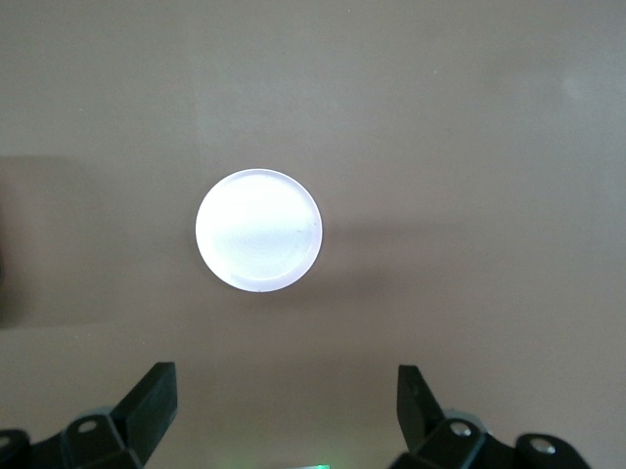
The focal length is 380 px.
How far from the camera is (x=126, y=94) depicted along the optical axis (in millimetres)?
527

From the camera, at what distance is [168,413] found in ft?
0.463

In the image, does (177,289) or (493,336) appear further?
(493,336)

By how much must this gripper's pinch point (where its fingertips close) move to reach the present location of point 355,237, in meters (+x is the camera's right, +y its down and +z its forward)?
(0.073, -0.057, 0.424)

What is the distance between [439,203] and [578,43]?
304 mm

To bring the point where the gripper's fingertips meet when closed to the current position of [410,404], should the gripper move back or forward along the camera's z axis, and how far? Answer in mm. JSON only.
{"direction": "back", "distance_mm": 34}

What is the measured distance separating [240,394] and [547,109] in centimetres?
66.1

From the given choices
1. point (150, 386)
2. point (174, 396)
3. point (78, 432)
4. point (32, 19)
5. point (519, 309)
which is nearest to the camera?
point (78, 432)

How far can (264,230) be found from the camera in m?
0.574

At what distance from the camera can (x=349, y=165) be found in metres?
0.565

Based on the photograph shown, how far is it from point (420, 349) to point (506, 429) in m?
0.234

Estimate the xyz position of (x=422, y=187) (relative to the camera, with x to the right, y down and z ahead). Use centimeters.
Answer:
(16.3, -7.5, 57.8)

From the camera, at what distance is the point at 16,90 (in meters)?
0.518

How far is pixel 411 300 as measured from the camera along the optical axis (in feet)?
2.012

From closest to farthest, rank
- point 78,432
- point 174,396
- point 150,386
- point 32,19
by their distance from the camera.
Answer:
point 78,432, point 150,386, point 174,396, point 32,19

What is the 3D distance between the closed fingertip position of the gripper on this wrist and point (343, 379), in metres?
0.507

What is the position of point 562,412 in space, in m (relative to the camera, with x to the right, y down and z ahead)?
(0.444, 0.317, 0.672)

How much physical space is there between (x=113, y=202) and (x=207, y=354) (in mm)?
276

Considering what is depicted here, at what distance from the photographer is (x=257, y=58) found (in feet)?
1.731

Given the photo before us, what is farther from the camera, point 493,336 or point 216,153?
point 493,336

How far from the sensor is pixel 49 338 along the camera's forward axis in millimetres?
591

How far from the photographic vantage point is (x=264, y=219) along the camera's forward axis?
1.871 ft

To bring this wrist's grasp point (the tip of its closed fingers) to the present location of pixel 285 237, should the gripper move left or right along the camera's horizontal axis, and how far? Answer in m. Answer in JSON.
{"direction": "left", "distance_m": 0.035}

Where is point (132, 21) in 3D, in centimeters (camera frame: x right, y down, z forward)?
(-24.9, -29.2, 50.9)

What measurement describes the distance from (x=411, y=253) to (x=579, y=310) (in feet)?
1.029

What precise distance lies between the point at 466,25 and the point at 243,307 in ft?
1.746
